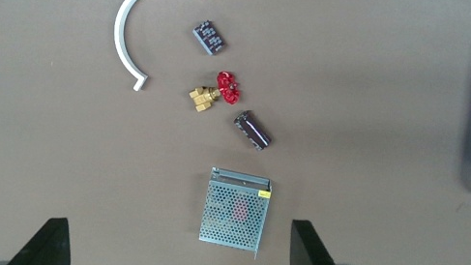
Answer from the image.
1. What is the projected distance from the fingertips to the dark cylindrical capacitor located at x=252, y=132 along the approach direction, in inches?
16.6
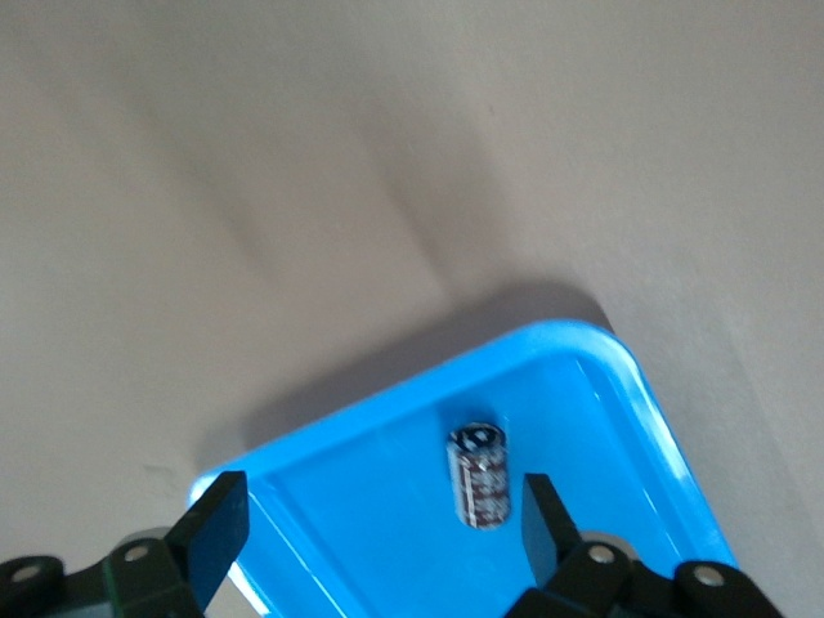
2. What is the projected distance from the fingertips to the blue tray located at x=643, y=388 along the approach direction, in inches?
2.1
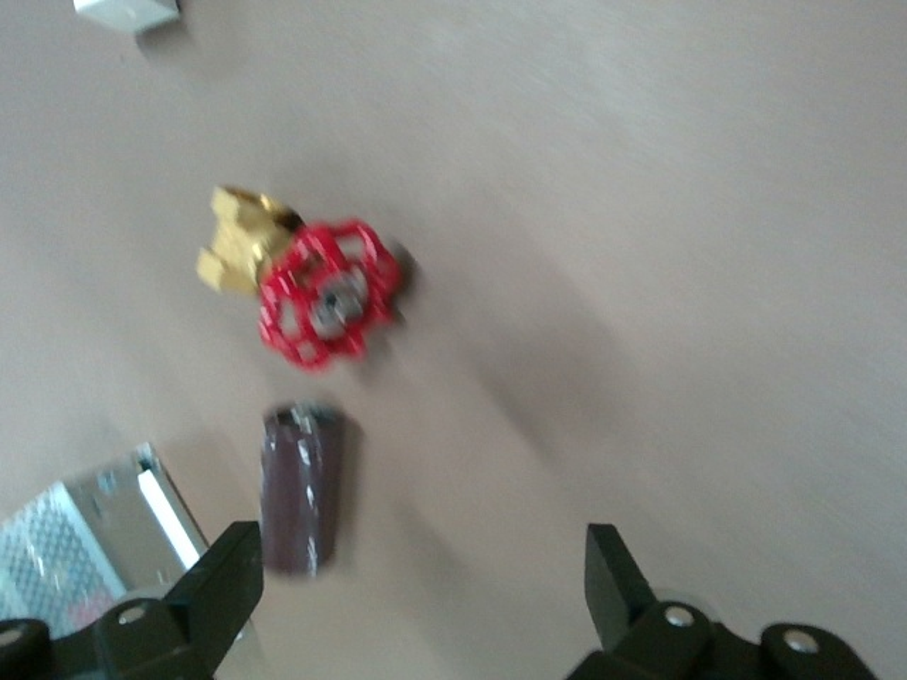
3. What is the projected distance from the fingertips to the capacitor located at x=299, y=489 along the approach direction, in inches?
1.6
